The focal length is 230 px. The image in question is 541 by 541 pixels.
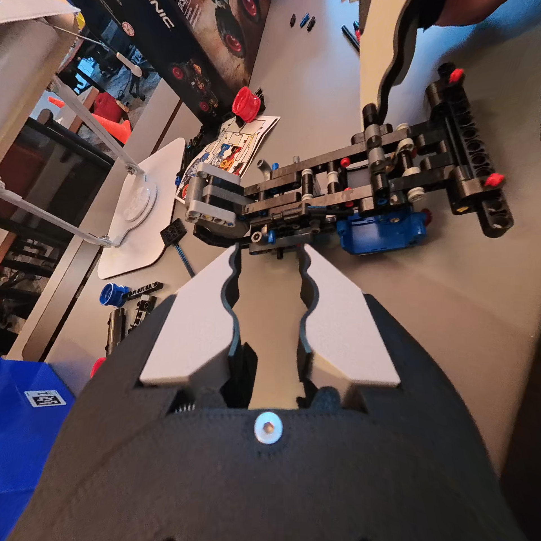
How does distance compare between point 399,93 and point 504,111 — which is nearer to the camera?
point 504,111

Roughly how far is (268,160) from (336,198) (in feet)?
0.479

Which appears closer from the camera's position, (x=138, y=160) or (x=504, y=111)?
(x=504, y=111)

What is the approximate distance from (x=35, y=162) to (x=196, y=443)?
4.801ft

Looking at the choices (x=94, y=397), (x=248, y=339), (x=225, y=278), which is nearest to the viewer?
(x=94, y=397)

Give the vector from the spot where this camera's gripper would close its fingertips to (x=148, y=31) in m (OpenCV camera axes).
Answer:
(-0.129, -0.237, 0.088)

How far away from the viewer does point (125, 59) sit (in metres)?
0.262

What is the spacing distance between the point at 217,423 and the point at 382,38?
195 mm

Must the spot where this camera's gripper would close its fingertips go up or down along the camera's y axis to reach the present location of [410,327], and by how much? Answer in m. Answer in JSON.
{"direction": "down", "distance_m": 0.049}

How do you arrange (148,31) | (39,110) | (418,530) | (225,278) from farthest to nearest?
(39,110)
(148,31)
(225,278)
(418,530)

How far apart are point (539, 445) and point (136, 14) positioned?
430 millimetres

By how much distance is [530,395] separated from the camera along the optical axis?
9.9 centimetres

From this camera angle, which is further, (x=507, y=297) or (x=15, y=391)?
(x=15, y=391)

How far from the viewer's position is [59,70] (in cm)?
288.9

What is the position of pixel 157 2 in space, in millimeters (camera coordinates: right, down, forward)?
(-108, -258, 218)

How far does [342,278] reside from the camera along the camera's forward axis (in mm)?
102

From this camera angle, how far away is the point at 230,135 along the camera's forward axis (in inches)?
11.80

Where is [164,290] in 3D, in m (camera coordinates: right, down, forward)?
(-0.125, 0.023, 0.267)

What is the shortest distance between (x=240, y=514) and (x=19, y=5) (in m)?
0.410

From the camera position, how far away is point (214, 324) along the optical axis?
7.9 cm

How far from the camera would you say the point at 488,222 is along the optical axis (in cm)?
9.2

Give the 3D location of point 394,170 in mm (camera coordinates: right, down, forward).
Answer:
(71, -57, 130)

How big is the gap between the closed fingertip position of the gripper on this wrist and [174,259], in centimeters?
17.1

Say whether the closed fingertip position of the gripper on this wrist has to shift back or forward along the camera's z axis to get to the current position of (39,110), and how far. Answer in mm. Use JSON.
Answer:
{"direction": "forward", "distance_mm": 1917}

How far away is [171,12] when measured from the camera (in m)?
0.224

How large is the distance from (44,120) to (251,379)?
1.497 m

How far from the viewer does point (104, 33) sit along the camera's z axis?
2.625 meters
